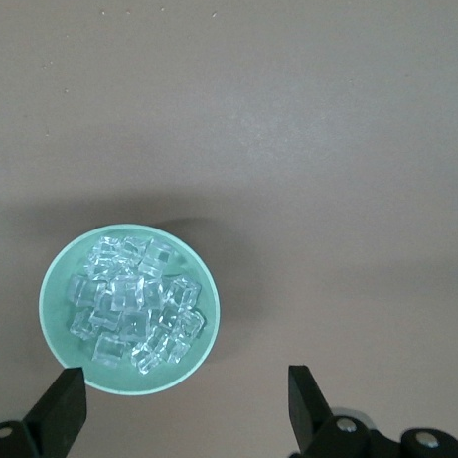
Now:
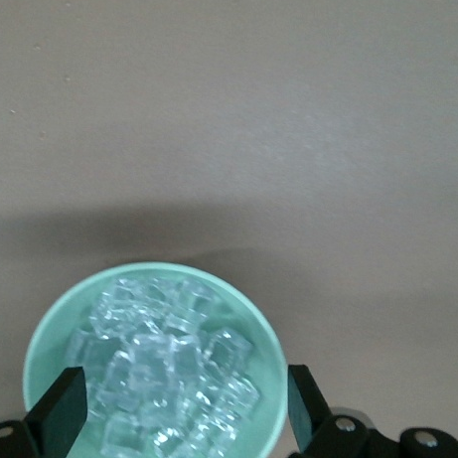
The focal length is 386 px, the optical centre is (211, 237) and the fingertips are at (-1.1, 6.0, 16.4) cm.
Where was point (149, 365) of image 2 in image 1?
[125, 296]
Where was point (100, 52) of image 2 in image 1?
[92, 70]
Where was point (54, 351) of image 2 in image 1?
[59, 288]
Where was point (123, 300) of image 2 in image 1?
[108, 251]
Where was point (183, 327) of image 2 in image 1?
[151, 273]
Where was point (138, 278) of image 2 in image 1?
[119, 237]
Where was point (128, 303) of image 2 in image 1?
[111, 253]
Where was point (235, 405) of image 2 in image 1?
[187, 327]
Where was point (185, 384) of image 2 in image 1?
[152, 313]
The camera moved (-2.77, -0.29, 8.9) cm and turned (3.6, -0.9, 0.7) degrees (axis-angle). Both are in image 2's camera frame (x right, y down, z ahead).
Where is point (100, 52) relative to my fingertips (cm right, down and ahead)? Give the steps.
Match in image 1: (92, 70)
Lens distortion: small
With the camera's turn undone = (92, 70) rotated by (-3.6, 0.9, -0.7) degrees = (100, 100)
Disparity in y = 100 - 52 = 48 px
Pixels from centre = 100 - 237 = -137 px
Depth = (focal length · move down - pixels from centre · move ahead) / disparity = (386 · (-0.29) - (-137) · 8.9) / 48 = (-111.94 - (-1219.3)) / 48 = 1107.36 / 48 = 23.1 cm
Right of the camera = (x - centre x) · depth / focal length = (100 - 211) · 23.1 / 386 = -6.6 cm
Down from the camera = (y - centre y) · depth / focal length = (52 - 237) · 23.1 / 386 = -11.1 cm
From the fingertips = (right, down, depth) - fingertips = (-6.6, -11.1, 23.1) - (-1.1, 6.0, 16.4) = (-5.5, -17.1, 6.7) cm
If I closed now, would that point be between the fingertips? no
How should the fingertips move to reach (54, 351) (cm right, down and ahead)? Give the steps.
Match in image 1: (59, 288)
Lens distortion: small
With the camera's turn undone = (59, 288) rotated by (-3.6, 0.9, -0.7) degrees = (65, 314)
Disparity in y = 314 - 351 = -37 px
Pixels from centre = 314 - 237 = 77 px
Depth = (focal length · move down - pixels from centre · move ahead) / disparity = (386 · (-0.29) - 77 · 8.9) / (-37) = (-111.94 - 685.3) / (-37) = -797.24 / (-37) = 21.5 cm
Right of the camera ≈ -8.9 cm
Down from the camera ≈ 6.4 cm
From the fingertips = (right, down, depth) - fingertips = (-8.9, 6.4, 21.5) - (-1.1, 6.0, 16.4) = (-7.8, 0.4, 5.1) cm
If I closed now, would that point be between the fingertips? no
